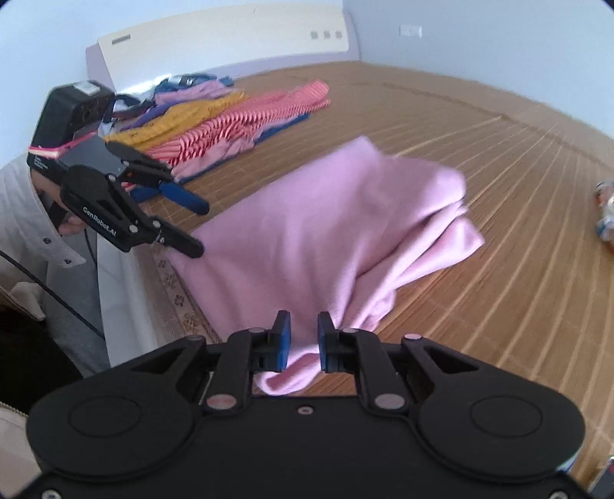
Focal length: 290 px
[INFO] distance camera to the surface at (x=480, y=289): 19.3 cm.
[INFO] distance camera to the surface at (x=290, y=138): 47.1 cm.
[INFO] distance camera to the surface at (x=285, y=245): 22.0 cm.
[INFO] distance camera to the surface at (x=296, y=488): 3.4 cm.
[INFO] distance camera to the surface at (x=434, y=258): 20.1 cm.
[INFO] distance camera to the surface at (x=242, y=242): 23.2 cm.
